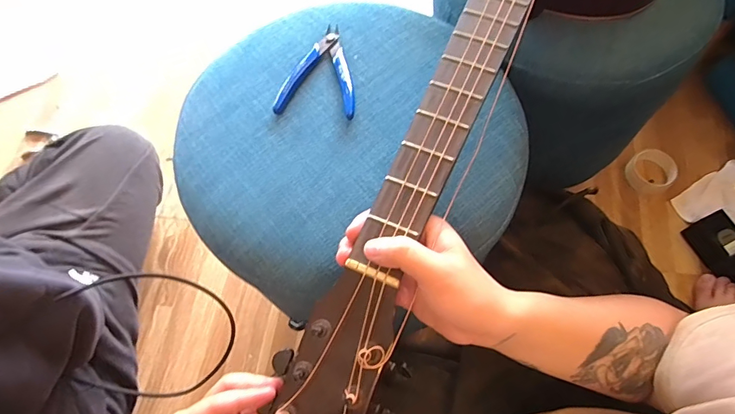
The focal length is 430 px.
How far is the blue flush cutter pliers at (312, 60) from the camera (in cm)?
43.7
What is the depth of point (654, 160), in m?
0.805
